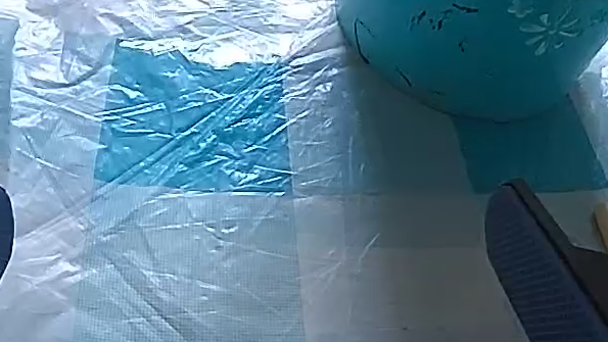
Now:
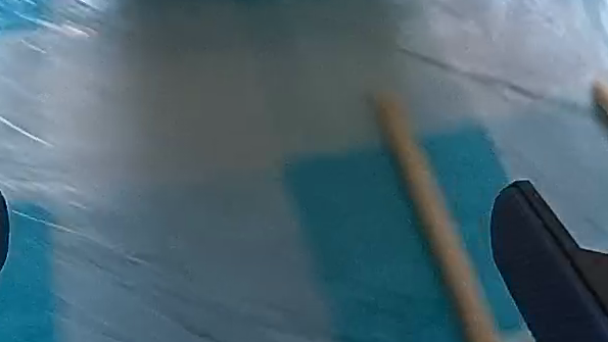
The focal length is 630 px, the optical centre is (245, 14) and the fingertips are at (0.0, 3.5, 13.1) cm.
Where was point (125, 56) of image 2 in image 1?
[374, 240]
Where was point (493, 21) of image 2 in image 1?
out of view
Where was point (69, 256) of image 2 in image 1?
out of view
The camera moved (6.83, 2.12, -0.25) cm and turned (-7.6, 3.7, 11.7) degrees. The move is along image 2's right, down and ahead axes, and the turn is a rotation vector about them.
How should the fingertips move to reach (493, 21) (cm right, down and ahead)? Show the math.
In image 1: out of view, so can't triangulate
Estimated depth ≈ 18.5 cm
Right of the camera ≈ 7.7 cm
Down from the camera ≈ 0.2 cm
From the fingertips = (right, down, depth) - fingertips = (7.7, 0.2, 18.5) - (0.0, 3.5, 13.1) = (7.7, -3.3, 5.4) cm
Is that point where the fingertips would close? no
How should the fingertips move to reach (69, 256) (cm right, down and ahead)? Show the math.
In image 1: out of view, so can't triangulate
Estimated depth ≈ 13.0 cm
Right of the camera ≈ -3.9 cm
Down from the camera ≈ 5.4 cm
From the fingertips = (right, down, depth) - fingertips = (-3.9, 5.4, 13.0) - (0.0, 3.5, 13.1) = (-3.9, 1.9, -0.1) cm
Is that point where the fingertips would close? no
